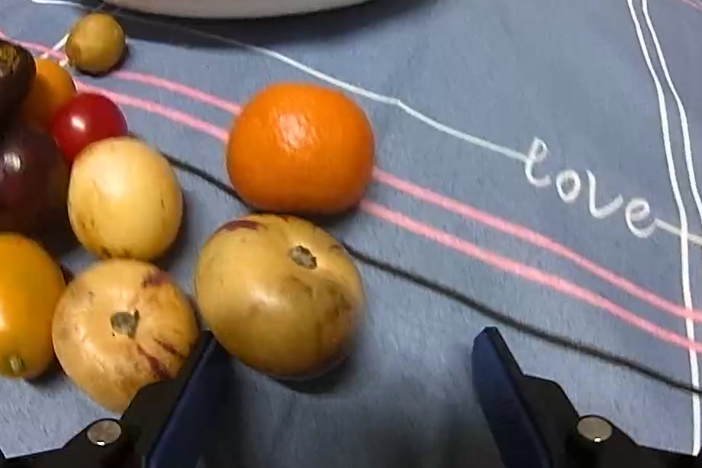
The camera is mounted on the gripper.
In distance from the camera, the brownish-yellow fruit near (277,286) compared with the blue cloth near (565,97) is closer.
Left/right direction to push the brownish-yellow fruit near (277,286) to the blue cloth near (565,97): right.
